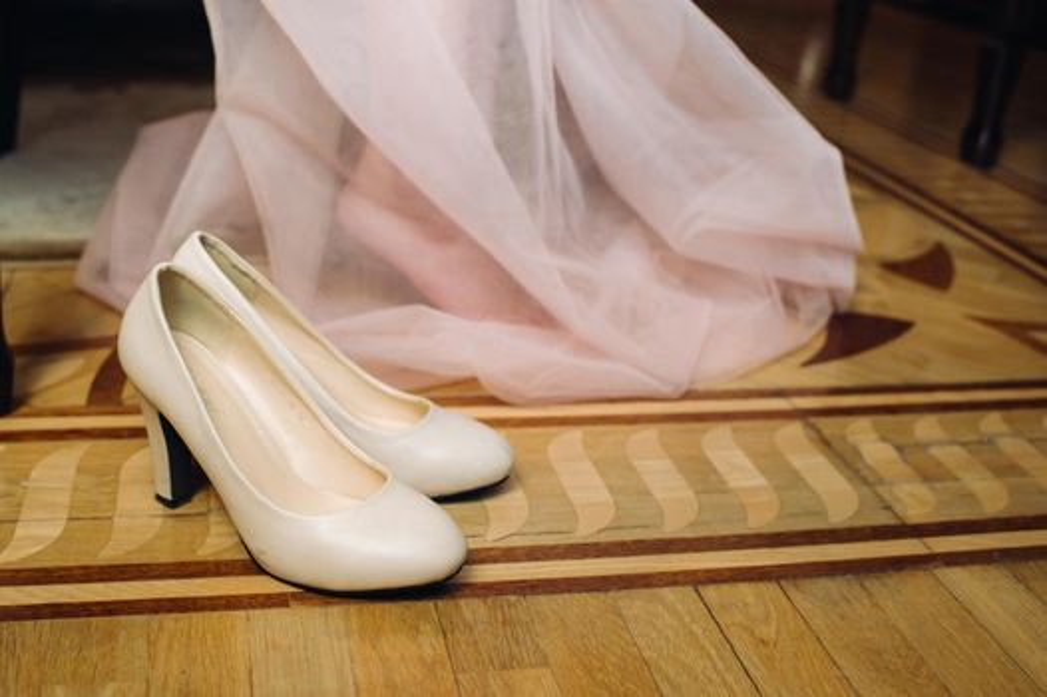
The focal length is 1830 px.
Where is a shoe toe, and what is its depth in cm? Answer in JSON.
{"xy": [454, 457], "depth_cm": 98.1}
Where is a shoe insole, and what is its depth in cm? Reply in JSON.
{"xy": [273, 429], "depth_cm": 95.8}
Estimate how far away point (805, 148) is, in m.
1.21
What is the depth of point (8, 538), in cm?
94.1
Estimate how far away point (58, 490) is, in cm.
98.6
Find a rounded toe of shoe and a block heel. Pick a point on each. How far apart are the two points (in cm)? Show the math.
Rounded toe of shoe: at (385, 546), depth: about 88.9 cm
Block heel: at (170, 461), depth: about 96.8 cm
Gap across the image: about 12.5 cm
Depth gap = 96.8 - 88.9 = 7.9 cm
Total distance = sqrt(gap across the image^2 + depth gap^2) = sqrt(12.5^2 + 7.9^2) = 14.8 cm
